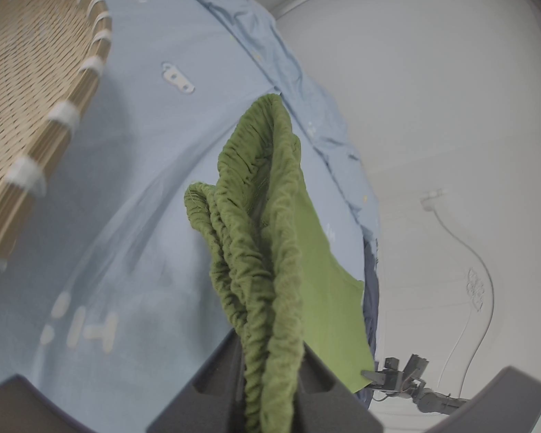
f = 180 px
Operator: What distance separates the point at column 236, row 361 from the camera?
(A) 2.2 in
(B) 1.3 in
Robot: A
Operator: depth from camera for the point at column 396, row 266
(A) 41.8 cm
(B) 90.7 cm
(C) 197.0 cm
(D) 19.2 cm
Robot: B
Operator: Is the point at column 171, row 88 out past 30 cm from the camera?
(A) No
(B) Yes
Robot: A
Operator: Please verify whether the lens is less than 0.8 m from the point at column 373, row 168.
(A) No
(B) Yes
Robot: A
